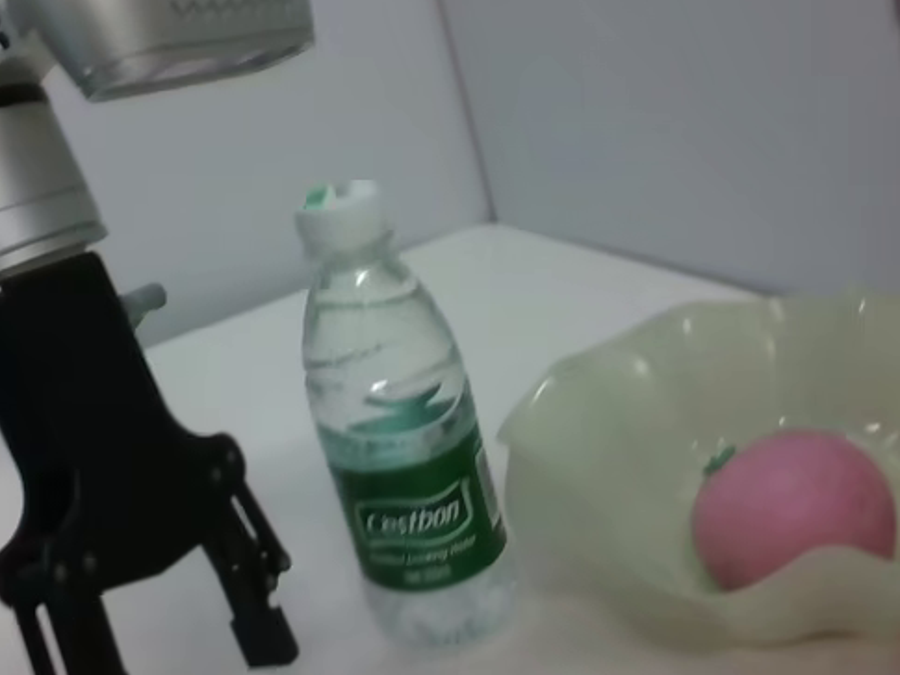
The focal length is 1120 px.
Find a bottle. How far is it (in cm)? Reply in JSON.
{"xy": [401, 457], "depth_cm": 39.2}
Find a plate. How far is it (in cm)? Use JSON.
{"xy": [642, 449], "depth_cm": 48.0}
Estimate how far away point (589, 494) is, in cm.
45.3
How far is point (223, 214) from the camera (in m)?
0.855
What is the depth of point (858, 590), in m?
0.329
